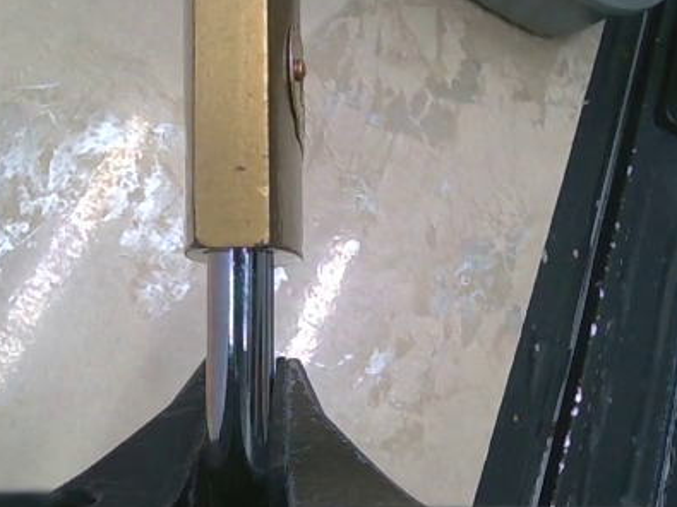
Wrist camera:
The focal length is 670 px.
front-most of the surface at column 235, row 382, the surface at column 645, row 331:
The surface at column 235, row 382.
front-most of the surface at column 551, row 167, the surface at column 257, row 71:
The surface at column 257, row 71.
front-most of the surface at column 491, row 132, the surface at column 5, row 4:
The surface at column 5, row 4.
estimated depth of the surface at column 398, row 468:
32.2 cm.
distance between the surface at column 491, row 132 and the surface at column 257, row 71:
34.6 cm.
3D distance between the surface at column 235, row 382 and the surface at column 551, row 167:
36.3 cm.
